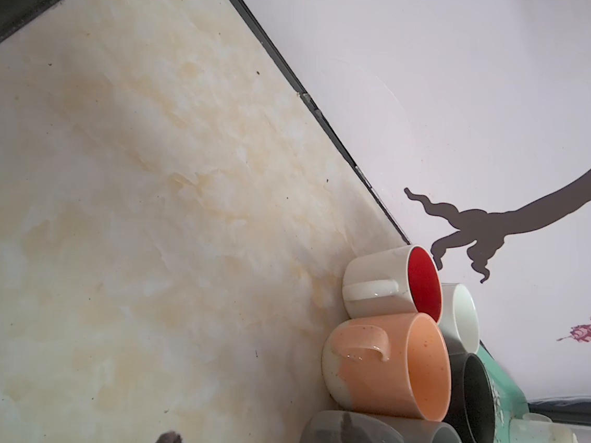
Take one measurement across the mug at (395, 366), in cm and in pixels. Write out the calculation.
Real span ≈ 12.2 cm
Opposite edges: (321, 366), (449, 366)
Span in the image = 449 - 321 = 128 px
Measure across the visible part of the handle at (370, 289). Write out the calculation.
Real span ≈ 5.6 cm
Opposite edges: (342, 293), (398, 286)
Span in the image = √((398 - 342)² + (293 - 286)²) = 56 px
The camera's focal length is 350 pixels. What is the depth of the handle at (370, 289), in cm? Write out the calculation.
Depth = focal length · real span / span in the image = 350 · 5.6 / 56 = 35.0 cm
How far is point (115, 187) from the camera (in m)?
0.242
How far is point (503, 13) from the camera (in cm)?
34.5
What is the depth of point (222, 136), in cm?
32.1
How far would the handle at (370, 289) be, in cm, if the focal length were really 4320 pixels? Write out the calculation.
Depth = focal length · real span / span in the image = 4320 · 5.6 / 56 = 432.0 cm
